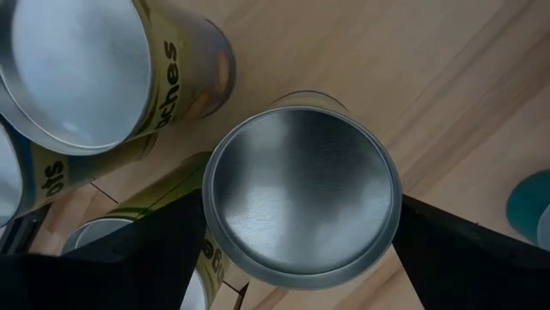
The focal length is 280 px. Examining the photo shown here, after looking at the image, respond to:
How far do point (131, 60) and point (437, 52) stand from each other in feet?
0.531

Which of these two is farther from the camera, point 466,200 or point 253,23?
point 466,200

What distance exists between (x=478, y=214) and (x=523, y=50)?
127mm

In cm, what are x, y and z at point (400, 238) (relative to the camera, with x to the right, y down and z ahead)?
(4.3, 2.8, 9.6)

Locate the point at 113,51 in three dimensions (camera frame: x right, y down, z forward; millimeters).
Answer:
(-52, -34, 88)

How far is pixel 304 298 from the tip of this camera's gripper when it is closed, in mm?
206

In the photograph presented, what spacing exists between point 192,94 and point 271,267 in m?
0.082

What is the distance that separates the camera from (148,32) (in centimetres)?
8.7

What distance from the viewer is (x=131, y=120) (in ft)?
0.312

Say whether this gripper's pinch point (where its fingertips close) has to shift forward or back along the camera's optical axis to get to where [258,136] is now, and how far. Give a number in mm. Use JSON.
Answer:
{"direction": "back", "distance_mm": 19}

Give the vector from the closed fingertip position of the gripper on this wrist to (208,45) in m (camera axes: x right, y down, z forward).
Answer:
(-0.044, -0.075, 0.028)

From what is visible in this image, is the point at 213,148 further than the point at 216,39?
Yes

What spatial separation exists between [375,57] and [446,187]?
5.10 inches

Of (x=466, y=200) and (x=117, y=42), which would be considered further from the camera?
(x=466, y=200)

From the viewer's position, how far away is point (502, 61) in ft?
0.640

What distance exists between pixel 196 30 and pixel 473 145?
0.214m

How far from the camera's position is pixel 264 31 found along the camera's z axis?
0.559 feet

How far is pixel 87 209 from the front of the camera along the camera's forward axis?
0.923 feet

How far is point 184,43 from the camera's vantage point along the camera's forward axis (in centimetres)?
11.1

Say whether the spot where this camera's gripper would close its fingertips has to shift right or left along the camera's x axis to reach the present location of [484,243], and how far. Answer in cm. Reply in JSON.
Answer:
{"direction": "right", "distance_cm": 4.0}

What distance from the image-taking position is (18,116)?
9.7 centimetres

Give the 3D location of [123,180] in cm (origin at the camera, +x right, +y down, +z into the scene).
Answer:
(-11.9, 1.7, 21.4)

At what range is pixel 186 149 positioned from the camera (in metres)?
0.201

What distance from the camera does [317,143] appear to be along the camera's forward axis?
0.089 meters

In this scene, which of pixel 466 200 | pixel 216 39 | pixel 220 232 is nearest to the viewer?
pixel 220 232

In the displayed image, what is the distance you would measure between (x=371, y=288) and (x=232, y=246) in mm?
219

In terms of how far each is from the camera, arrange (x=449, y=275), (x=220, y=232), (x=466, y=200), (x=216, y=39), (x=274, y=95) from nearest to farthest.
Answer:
(x=449, y=275)
(x=220, y=232)
(x=216, y=39)
(x=274, y=95)
(x=466, y=200)
